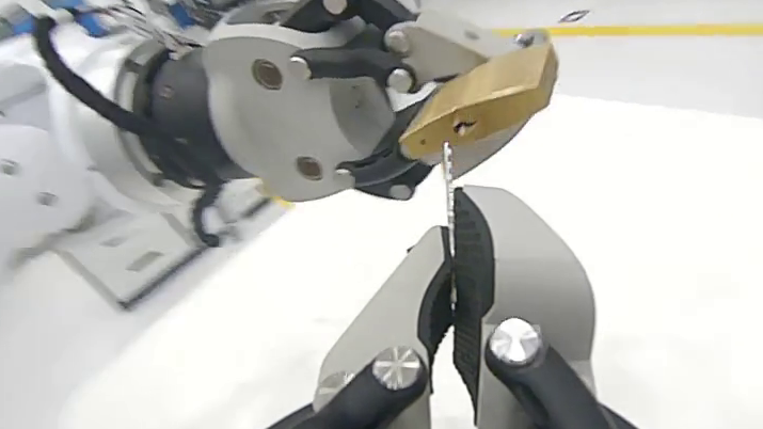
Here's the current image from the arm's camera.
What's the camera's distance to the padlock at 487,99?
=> Roughly 15.1cm from the viewpoint.
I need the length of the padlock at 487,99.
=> around 5.4cm
